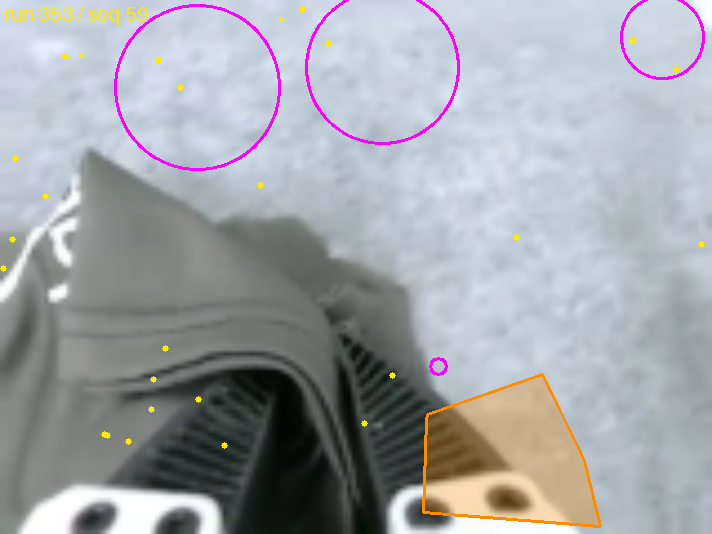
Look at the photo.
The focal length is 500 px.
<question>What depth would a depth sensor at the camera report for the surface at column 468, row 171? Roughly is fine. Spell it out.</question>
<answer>Two hundred sixty-nine millimetres</answer>
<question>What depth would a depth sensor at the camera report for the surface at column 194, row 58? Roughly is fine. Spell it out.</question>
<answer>Two hundred forty-seven millimetres</answer>
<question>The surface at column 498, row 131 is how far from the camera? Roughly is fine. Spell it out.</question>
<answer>Two hundred eighty-seven millimetres</answer>
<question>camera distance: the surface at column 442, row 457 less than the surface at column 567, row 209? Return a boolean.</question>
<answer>True</answer>
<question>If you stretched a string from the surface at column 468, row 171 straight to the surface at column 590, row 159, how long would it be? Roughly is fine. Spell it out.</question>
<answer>Eighty-three millimetres</answer>
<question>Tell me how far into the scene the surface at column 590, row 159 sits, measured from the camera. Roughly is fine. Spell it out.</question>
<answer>Two hundred ninety-seven millimetres</answer>
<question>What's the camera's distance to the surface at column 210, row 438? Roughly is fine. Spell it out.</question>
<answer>Ninety-one millimetres</answer>
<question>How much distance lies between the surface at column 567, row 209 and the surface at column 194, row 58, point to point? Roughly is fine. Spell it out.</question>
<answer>Two hundred nine millimetres</answer>
